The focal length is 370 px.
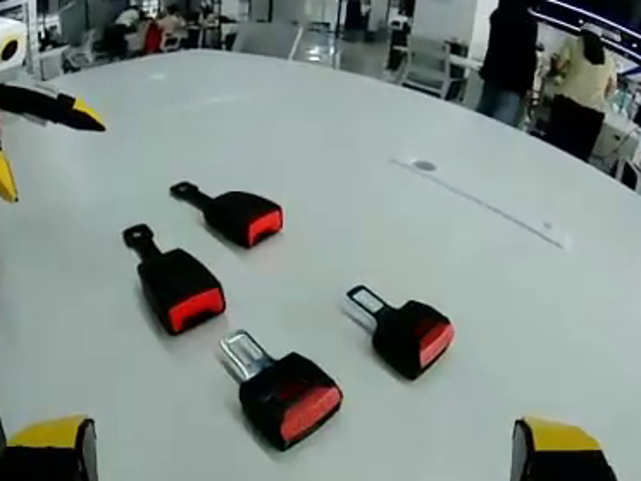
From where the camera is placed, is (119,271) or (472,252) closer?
(119,271)

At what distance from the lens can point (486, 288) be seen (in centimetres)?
34.6

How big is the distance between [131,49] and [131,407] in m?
5.353

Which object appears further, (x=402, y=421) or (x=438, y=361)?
(x=438, y=361)

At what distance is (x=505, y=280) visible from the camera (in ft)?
1.192

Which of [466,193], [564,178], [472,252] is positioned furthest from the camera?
[564,178]

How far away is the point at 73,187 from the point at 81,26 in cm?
559.1

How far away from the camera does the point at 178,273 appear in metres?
0.264

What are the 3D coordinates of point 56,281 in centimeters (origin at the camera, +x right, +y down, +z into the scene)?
(-24.4, 3.4, 27.3)

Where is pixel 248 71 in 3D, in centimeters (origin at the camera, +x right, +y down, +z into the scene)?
(-22.2, -55.7, 109.1)

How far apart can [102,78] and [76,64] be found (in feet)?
13.177

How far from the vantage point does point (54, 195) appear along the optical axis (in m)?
0.397

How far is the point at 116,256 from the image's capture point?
0.314 m

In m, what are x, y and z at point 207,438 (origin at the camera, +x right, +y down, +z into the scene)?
(-0.066, 0.117, 0.187)

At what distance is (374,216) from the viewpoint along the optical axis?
0.435 m

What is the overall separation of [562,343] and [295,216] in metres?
0.317

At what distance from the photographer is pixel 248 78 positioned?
1.002 m

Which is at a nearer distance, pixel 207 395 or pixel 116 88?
pixel 207 395

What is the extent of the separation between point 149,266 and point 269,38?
1452 millimetres

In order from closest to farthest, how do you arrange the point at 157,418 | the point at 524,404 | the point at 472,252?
the point at 157,418, the point at 524,404, the point at 472,252

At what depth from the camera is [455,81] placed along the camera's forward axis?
368.3 centimetres

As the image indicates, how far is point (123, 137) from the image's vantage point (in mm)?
570

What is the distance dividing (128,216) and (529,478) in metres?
0.418
